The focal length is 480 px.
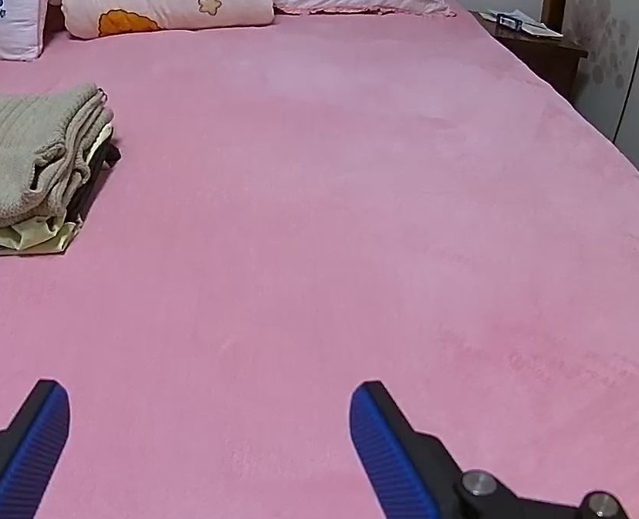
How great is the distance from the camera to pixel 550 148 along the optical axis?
790 mm

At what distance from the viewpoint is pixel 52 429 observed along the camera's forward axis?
0.314ft

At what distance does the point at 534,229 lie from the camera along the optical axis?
1.984 feet

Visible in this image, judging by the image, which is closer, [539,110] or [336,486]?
[336,486]

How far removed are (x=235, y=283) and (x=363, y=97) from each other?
21.57 inches

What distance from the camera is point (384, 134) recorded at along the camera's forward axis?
2.528 ft

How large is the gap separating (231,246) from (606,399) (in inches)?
17.42

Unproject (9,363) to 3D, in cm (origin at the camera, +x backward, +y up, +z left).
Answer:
(-37.3, -10.2, 29.0)

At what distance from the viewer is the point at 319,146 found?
723 mm

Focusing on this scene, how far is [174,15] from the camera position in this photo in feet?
3.77

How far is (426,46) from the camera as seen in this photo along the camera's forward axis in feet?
3.81

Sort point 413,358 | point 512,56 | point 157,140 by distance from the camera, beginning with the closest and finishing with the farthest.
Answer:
point 413,358
point 157,140
point 512,56

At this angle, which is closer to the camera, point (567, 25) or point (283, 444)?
point (283, 444)

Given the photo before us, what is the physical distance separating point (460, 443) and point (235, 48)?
1020mm

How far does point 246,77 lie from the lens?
3.048ft

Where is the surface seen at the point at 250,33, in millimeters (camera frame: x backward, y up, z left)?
(-1165, 609, 162)

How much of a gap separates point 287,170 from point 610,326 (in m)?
0.48

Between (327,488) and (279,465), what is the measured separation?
0.04 m

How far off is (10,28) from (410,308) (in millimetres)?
1301

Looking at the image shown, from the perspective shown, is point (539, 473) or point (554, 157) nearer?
point (539, 473)

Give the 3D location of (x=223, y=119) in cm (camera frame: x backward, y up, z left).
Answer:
(-77.9, 24.3, 15.9)

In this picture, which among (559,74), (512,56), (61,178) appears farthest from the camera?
(559,74)

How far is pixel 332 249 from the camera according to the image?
53.9 centimetres
